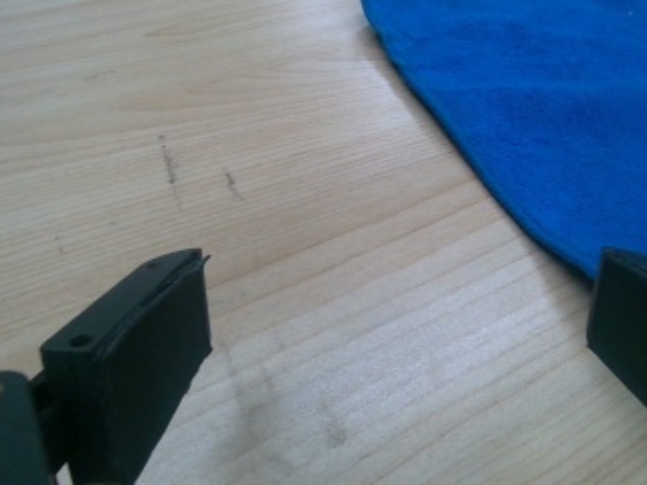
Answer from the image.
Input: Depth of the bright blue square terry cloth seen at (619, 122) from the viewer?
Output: around 18.9 cm
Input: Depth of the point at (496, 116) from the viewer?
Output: around 19.1 cm
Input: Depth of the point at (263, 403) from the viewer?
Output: around 12.8 cm
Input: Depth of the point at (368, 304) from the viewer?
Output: around 14.5 cm
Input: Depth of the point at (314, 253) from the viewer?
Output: around 15.6 cm
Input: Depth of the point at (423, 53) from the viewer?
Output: around 22.0 cm
